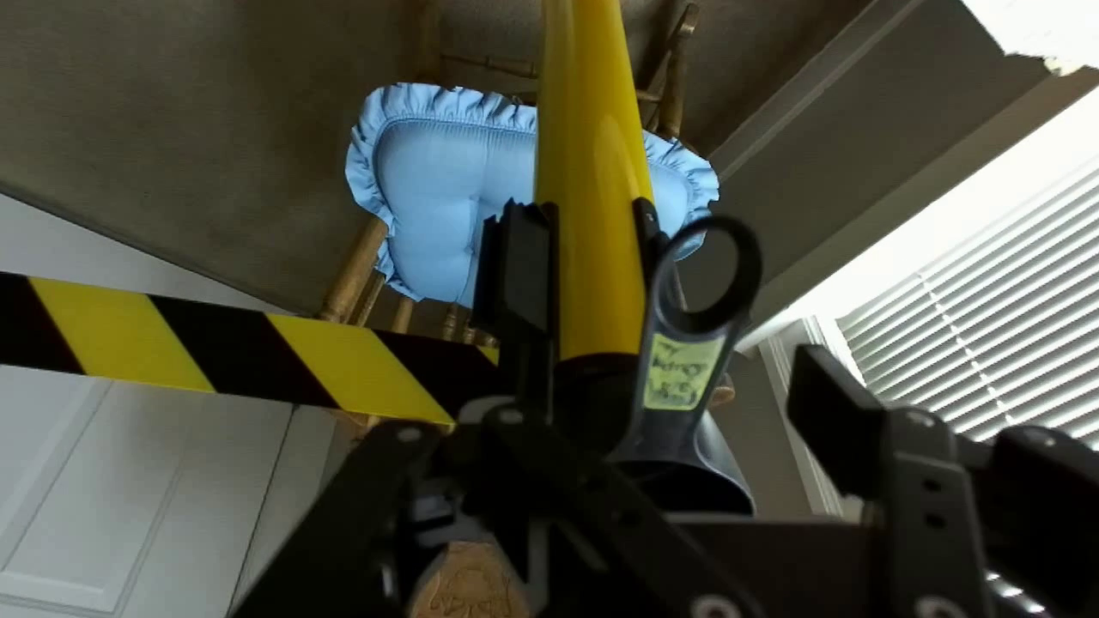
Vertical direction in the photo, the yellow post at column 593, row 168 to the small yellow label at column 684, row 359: down.
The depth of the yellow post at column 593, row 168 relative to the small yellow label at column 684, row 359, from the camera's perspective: farther.
